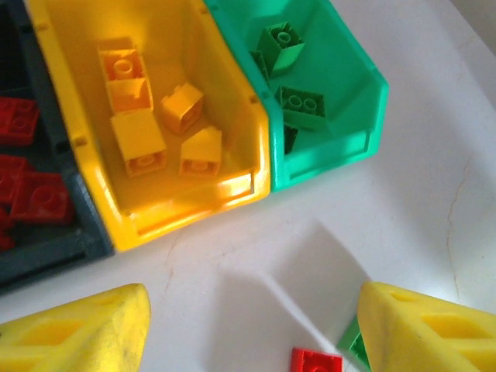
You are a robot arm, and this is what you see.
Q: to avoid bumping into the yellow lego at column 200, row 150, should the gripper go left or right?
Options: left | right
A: right
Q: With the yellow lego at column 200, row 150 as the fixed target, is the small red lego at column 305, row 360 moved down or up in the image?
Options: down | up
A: up
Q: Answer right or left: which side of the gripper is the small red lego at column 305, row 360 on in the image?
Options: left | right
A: right
